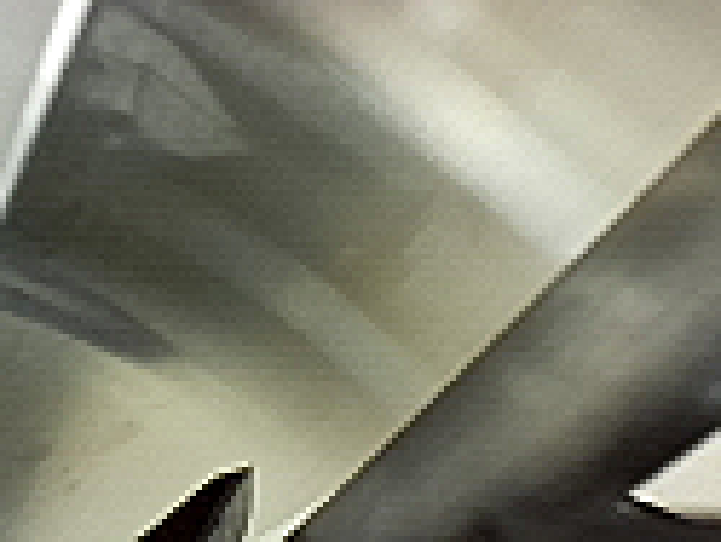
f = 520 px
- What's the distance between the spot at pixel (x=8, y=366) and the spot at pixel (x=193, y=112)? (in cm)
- 9.7cm.
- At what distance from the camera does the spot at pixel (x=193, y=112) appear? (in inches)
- 4.8in.
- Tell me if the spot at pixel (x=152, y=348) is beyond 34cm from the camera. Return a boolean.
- False
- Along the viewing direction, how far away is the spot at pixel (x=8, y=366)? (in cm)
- 15.2cm.
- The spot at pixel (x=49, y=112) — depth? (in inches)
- 4.1in.
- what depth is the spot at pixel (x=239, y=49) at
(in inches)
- 4.5in.
